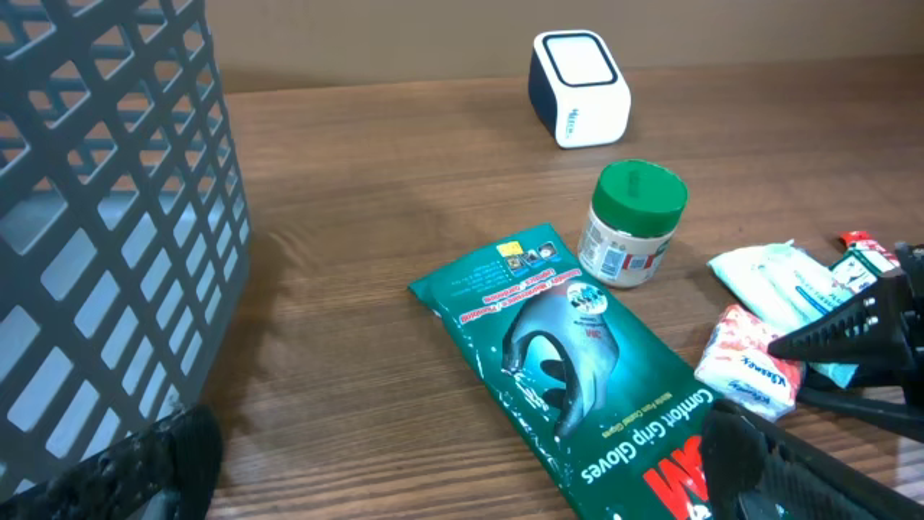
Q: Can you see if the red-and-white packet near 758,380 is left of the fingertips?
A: no
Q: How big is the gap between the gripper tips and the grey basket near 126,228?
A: approx. 182 millimeters
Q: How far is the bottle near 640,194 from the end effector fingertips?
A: approx. 292 millimeters
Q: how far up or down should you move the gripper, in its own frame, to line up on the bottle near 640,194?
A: down 35 millimeters
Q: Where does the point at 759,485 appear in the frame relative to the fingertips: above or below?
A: below
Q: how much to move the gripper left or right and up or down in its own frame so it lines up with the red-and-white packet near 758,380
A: right 191 millimeters; down 130 millimeters
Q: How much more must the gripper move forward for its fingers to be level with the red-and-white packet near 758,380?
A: approx. 165 millimeters
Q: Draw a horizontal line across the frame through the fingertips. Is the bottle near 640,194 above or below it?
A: above
